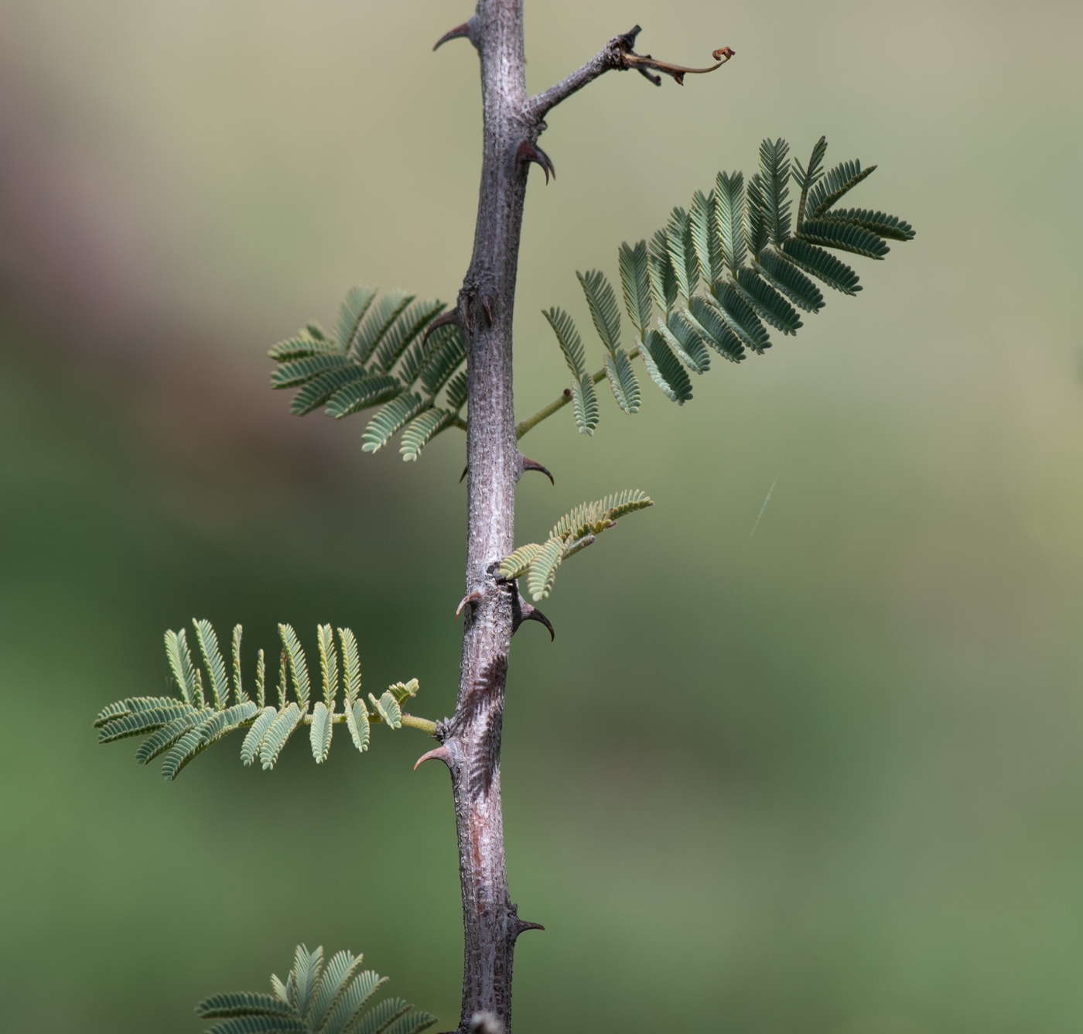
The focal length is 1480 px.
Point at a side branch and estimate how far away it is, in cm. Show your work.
Position in the image: (617, 62)
Opposite edges: (528, 101), (728, 46)
Apparent size = sqrt((728 - 528)^2 + (101 - 46)^2) = 207 px
Actual size: about 3.0 cm
Distance = focal length * actual size / apparent size = 1480 * 3.0 / 207 = 21.4 cm
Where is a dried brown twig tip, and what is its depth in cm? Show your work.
Position in the image: (669, 67)
Opposite edges: (622, 66), (732, 56)
Apparent size = sqrt((732 - 622)^2 + (66 - 56)^2) = 110 px
Actual size: about 1.6 cm
Distance = focal length * actual size / apparent size = 1480 * 1.6 / 110 = 21.5 cm
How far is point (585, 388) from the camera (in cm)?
23.1
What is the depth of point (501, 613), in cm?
21.3
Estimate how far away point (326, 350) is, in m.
0.245
